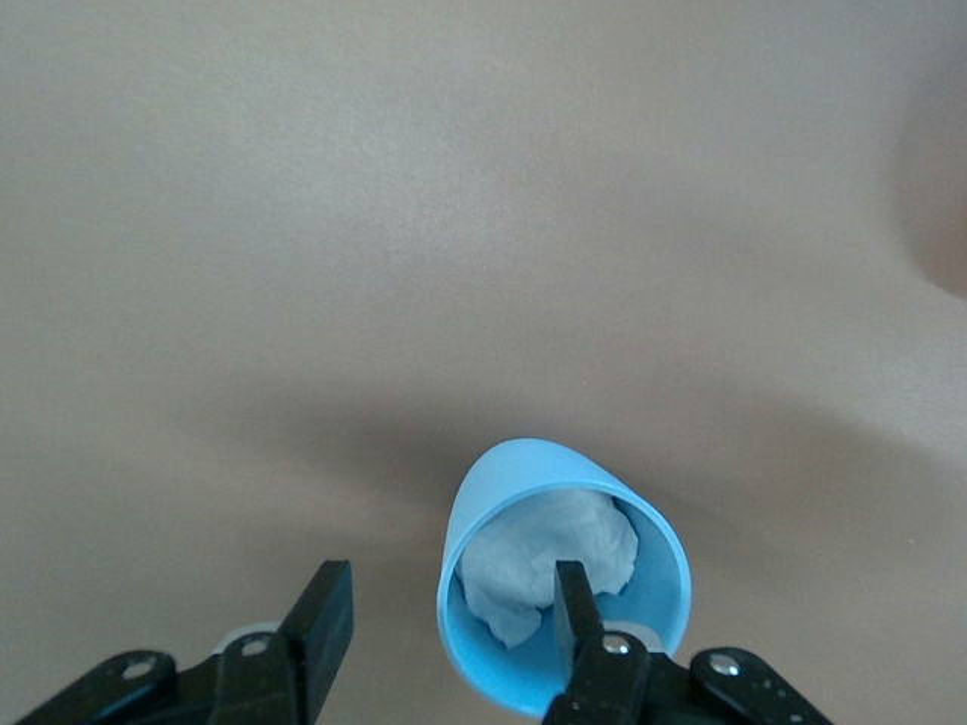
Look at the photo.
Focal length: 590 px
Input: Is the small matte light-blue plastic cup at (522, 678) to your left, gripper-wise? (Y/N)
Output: N
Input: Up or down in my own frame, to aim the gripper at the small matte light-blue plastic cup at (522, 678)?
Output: Shift down.
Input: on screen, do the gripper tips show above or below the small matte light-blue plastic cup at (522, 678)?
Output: In the camera image, the gripper tips are above the small matte light-blue plastic cup at (522, 678).
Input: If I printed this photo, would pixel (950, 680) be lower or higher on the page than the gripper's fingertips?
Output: Pixel (950, 680) is lower in the photo.
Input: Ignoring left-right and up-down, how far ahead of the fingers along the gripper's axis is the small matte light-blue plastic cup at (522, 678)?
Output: I'd say 3.6 centimetres.
